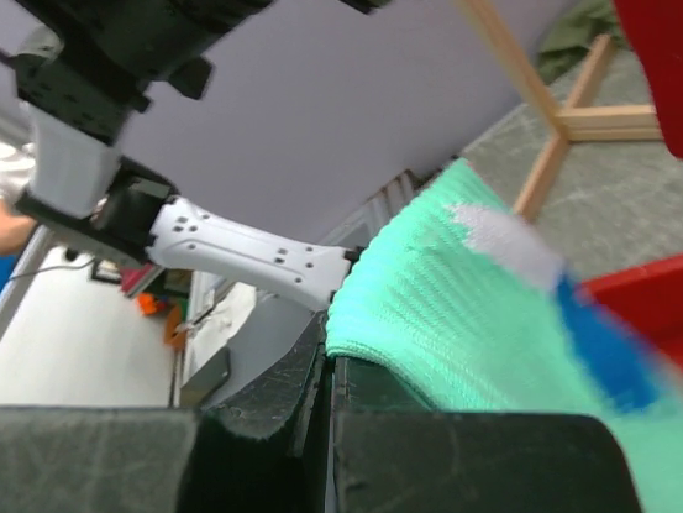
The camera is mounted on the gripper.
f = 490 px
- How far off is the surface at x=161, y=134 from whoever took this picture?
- 69.8cm.
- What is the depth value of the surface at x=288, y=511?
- 6.0cm.
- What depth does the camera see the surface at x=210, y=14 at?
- 20.1cm.
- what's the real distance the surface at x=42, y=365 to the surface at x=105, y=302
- 53.9cm.
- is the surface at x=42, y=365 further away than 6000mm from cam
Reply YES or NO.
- NO.
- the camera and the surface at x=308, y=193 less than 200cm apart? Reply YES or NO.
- YES.
